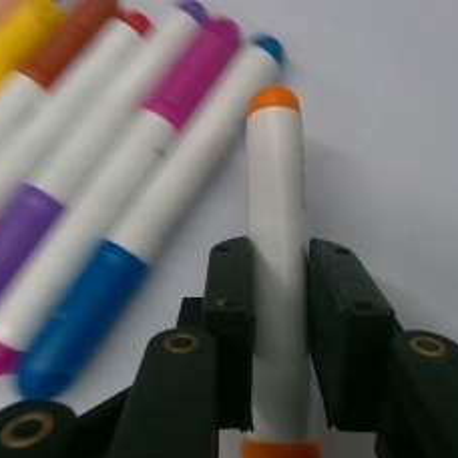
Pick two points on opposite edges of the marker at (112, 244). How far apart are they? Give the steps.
Physical span ≈ 13.3 cm
Opposite edges: (22, 361), (272, 39)
Span in pixels = √((272 - 22)² + (361 - 39)²) = 408 px
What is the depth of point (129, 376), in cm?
12.9
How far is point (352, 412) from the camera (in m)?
0.07
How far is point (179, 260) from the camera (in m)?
0.14
